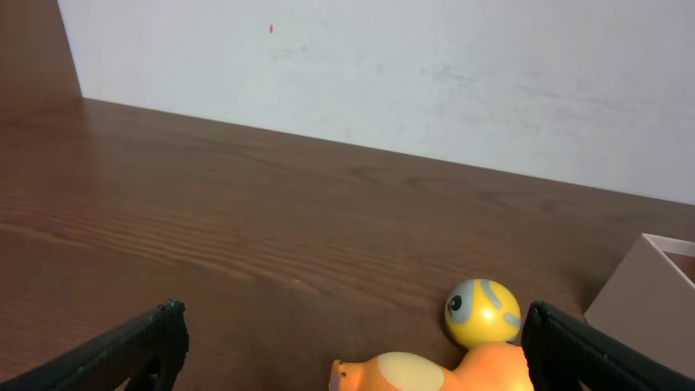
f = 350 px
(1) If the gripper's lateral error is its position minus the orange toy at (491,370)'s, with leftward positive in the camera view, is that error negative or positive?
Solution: Positive.
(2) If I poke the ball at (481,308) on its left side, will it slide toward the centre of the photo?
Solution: No.
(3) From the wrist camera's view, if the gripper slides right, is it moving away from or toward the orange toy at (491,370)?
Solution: Toward.
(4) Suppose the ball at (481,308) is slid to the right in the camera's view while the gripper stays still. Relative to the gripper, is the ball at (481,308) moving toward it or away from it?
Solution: Away from it.
